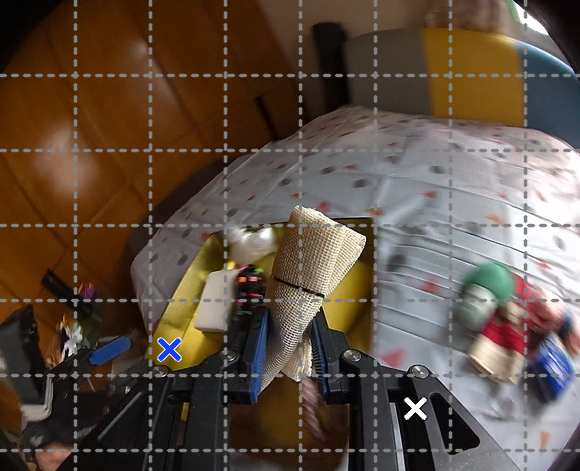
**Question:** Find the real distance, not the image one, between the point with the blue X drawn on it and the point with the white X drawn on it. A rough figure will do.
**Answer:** 33 cm

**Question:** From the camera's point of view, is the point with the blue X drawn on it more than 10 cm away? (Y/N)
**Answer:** Y

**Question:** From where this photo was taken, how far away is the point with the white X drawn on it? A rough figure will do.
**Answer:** 5 cm

